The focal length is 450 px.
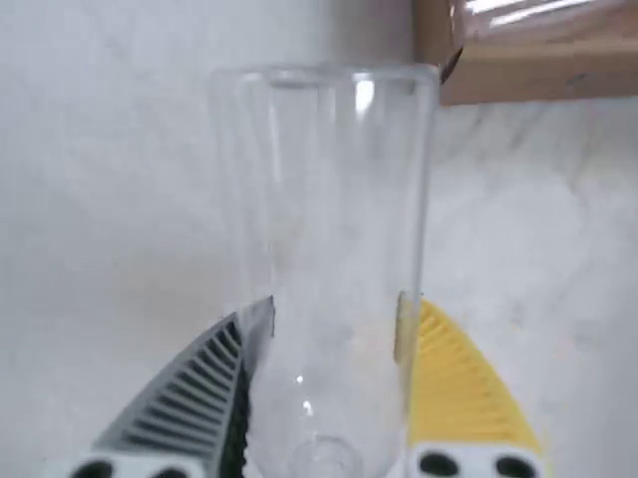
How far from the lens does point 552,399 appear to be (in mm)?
197

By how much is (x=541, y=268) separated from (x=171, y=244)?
0.537 feet

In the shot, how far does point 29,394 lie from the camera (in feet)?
0.629

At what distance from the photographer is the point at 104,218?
0.197 metres

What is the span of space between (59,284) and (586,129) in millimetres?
244

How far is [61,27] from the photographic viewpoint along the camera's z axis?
0.203 meters

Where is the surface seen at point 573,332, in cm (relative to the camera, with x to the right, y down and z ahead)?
(11.2, 4.1, 20.0)

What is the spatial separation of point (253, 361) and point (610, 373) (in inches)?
7.06

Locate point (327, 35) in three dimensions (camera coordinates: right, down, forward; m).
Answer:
(0.003, -0.093, 0.204)

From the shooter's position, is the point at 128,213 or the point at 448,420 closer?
the point at 448,420

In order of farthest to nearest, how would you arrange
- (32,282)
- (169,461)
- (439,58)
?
1. (32,282)
2. (439,58)
3. (169,461)

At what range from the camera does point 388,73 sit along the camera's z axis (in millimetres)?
190

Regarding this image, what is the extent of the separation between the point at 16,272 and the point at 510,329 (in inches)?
8.54

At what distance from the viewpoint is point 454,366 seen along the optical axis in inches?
3.56

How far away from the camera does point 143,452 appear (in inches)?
2.83

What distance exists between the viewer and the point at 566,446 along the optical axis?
0.195 meters

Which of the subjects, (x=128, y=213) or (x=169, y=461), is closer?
(x=169, y=461)

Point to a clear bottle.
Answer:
[330,229]
